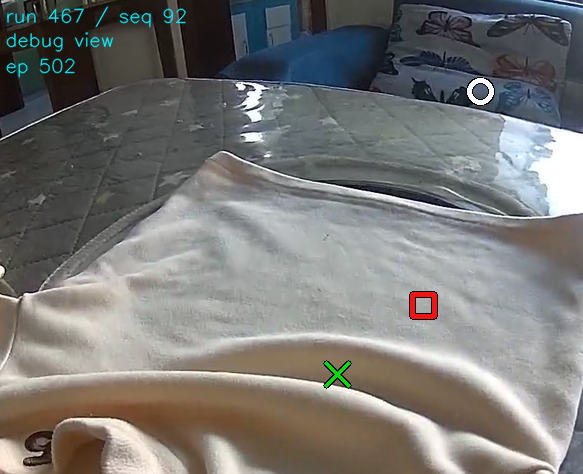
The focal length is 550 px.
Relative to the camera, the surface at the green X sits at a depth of 0.199 m.
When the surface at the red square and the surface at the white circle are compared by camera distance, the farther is the surface at the white circle.
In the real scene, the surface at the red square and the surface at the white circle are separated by 1.487 m, point to point.
